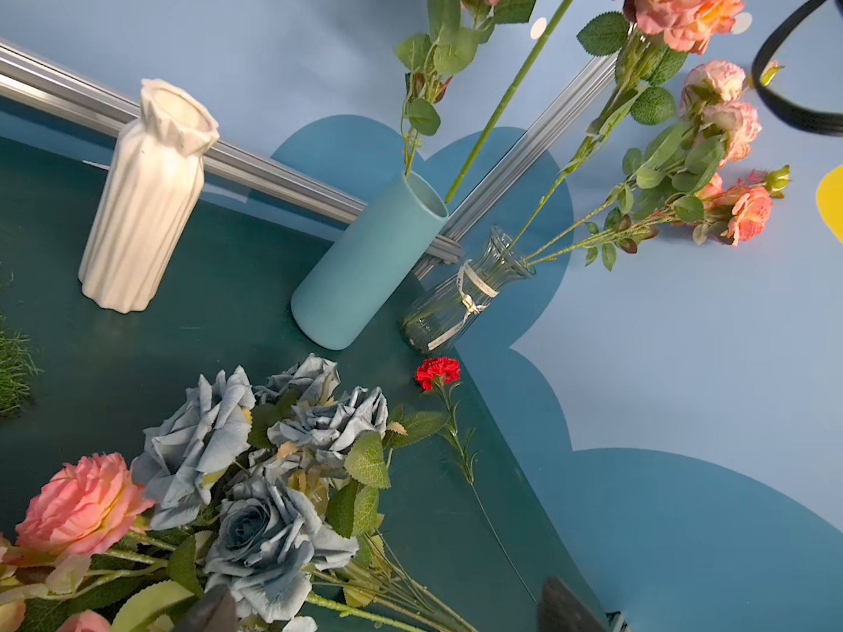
Input: Can you estimate how long the blue vase is? Give it in mm. Digits only.
Output: 215
Input: Which lies at a shorter distance from the camera: the red carnation or the blue vase?
Output: blue vase
Input: depth of the pink rose @ (82, 512)
Give it in mm. Digits only.
Output: 208
Input: how wide would u say the blue vase is
Give it in mm. Digits only.
Output: 81
